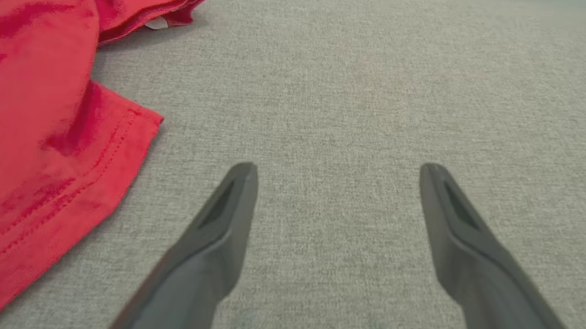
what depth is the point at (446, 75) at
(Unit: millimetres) approx. 251 millimetres
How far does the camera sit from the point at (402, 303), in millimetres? approx. 150 millimetres
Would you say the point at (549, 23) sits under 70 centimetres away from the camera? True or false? true
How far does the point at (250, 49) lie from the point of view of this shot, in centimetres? approx. 25.6 centimetres
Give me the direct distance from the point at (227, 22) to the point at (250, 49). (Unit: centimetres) approx. 4.0 centimetres
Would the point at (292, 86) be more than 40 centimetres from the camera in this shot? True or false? false
